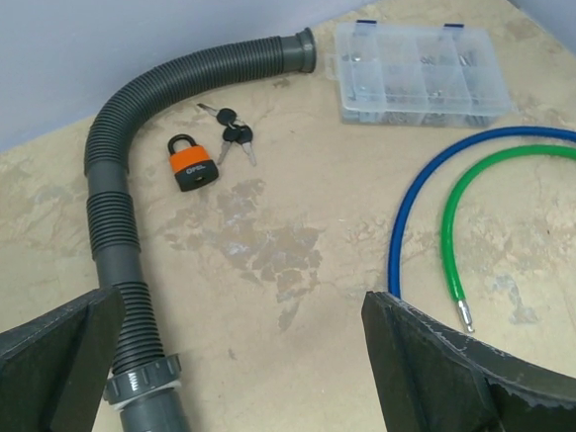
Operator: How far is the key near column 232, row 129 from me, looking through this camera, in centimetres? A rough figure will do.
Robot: 51 centimetres
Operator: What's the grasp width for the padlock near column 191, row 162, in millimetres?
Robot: 41 millimetres
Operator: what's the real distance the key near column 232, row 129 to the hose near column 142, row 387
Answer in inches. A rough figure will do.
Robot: 12 inches
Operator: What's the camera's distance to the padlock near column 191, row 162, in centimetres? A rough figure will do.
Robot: 47 centimetres
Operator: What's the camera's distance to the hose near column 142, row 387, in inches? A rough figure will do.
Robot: 13 inches
